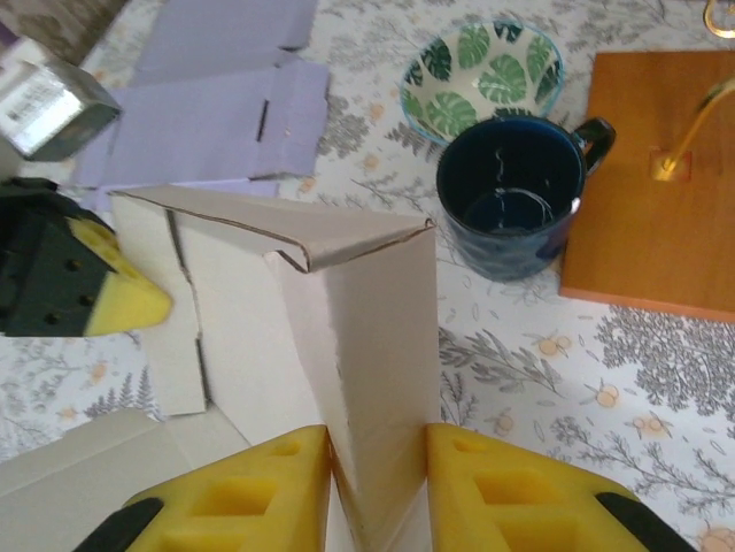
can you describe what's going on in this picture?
yellow gripper fingers are holding part of a white cardboard box over a table with a botanical-print cloth. a mug, a leafy bowl and a wooden board with a brass-coloured piece sit to the right. on the left there's some flattened purple card, a silvery object and another black and yellow gripper.
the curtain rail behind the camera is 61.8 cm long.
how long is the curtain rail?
61.8 cm
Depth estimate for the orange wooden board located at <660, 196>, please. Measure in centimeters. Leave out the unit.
31.1
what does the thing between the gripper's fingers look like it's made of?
white cardboard
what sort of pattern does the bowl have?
it has green leaves on a pale background.
